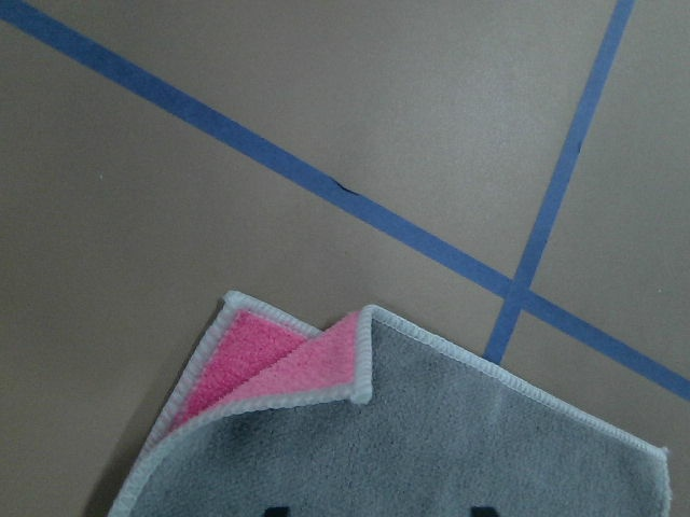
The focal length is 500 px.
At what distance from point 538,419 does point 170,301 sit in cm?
17.3

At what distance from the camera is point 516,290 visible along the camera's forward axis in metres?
0.24

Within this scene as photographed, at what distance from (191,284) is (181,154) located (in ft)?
0.17

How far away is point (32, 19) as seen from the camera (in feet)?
0.62

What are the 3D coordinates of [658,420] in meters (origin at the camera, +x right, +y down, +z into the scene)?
(0.160, 0.082, 0.254)

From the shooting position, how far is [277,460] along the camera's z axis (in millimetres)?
195

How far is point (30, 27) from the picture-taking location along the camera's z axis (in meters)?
0.19

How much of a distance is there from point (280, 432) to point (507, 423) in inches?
4.10

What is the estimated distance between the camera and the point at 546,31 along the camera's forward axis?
252mm

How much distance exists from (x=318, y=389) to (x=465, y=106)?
0.489 feet

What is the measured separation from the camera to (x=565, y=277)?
0.804 feet

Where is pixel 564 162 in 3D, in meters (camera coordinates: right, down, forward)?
(0.110, -0.049, 0.250)

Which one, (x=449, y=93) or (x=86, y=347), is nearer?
(x=86, y=347)

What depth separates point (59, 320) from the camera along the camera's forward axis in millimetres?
183

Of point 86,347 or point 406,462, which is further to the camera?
point 406,462

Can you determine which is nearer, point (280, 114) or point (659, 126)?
point (280, 114)

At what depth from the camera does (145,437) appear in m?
0.19

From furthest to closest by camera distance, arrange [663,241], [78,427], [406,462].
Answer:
1. [663,241]
2. [406,462]
3. [78,427]

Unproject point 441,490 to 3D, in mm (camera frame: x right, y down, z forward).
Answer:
(41, 98, 214)

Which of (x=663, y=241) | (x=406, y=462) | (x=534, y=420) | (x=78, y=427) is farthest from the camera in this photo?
(x=663, y=241)

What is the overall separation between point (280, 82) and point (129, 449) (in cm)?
15.8

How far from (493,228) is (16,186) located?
0.648 feet

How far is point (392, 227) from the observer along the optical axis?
0.22 metres
